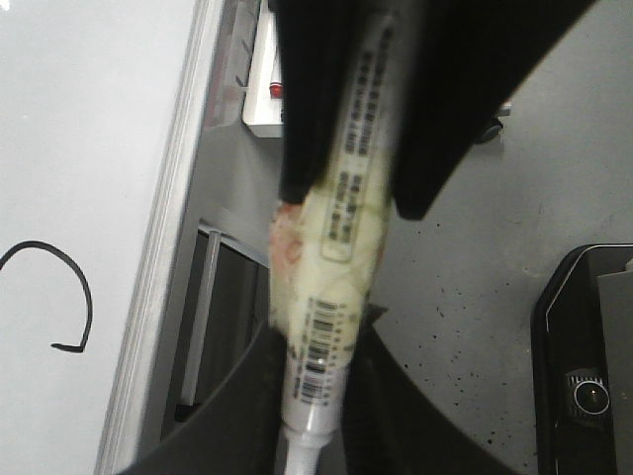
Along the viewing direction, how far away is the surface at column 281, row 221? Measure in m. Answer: 0.092 metres
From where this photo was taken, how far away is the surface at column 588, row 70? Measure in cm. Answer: 109.3 centimetres
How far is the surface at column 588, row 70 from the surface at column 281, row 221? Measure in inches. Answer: 47.9 inches
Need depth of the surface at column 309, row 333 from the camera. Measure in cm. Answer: 9.4 centimetres
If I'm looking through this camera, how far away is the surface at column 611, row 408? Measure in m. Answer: 0.714 metres
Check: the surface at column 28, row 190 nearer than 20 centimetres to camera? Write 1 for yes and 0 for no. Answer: 0
